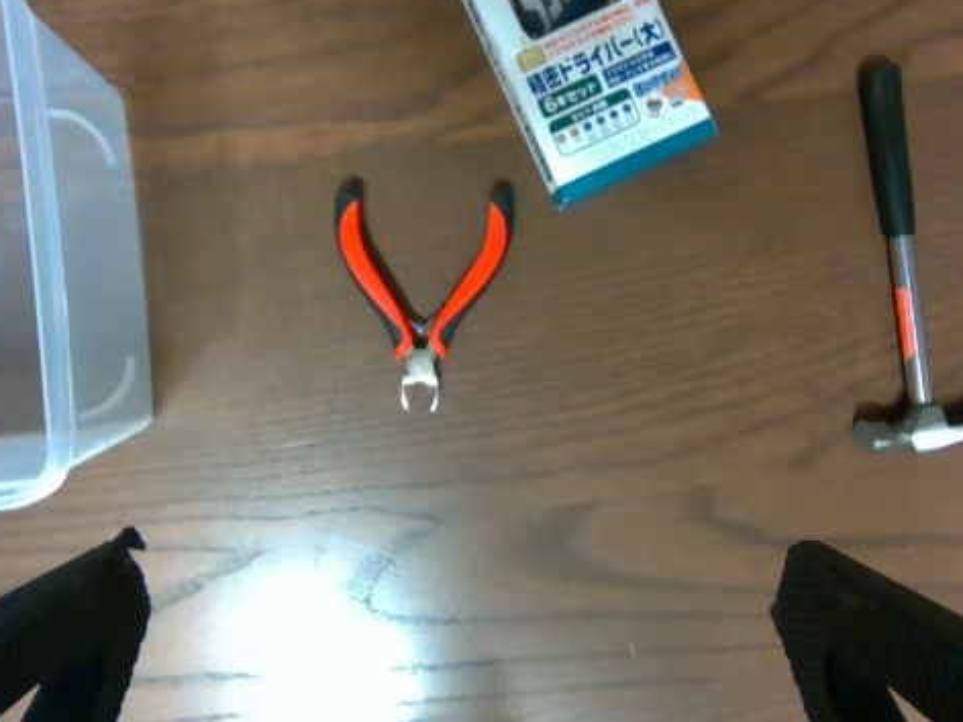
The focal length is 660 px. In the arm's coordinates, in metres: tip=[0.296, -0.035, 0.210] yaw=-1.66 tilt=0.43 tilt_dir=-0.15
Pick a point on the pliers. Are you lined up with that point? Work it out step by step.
Pliers: pixel (417, 335)
Where the gripper would land: (443, 427)
Offset right in the picture ≈ -0.013 m
Offset up in the picture ≈ 0.044 m
Picture right, in the arm's axes = (cos(yaw), sin(yaw)) = (cos(-1.66), sin(-1.66)) = (-0.089, -0.996)
Picture up, in the arm's axes = (-sin(yaw), cos(yaw)) = (0.996, -0.089)
Move = offset right · picture right + offset up · picture up = -0.013 · (-0.089, -0.996) + 0.044 · (0.996, -0.089) = (0.045, 0.009) m
Goal = tip + move = (0.296, -0.035) + (0.045, 0.009) = (0.341, -0.026) m
Length of the move = √(0.045² + 0.009²) = 0.046 m
Lined up (within 0.02 m)? 0.046 ≥ 0.02, so no
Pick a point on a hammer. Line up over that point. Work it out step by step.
Hammer: pixel (921, 435)
Where the gripper would land: (443, 427)
Offset right in the picture ≈ 0.222 m
Offset up in the picture ≈ 0.000 m
Picture right, in the arm's axes = (cos(yaw), sin(yaw)) = (cos(-1.66), sin(-1.66)) = (-0.089, -0.996)
Picture up, in the arm's axes = (-sin(yaw), cos(yaw)) = (0.996, -0.089)
Move = offset right · picture right + offset up · picture up = 0.222 · (-0.089, -0.996) + 0.000 · (0.996, -0.089) = (-0.020, -0.221) m
Goal = tip + move = (0.296, -0.035) + (-0.020, -0.221) = (0.276, -0.256) m
Length of the move = √((-0.020)² + (-0.221)²) = 0.222 m
Already lined up (within 0.02 m)? 0.222 ≥ 0.02, so no
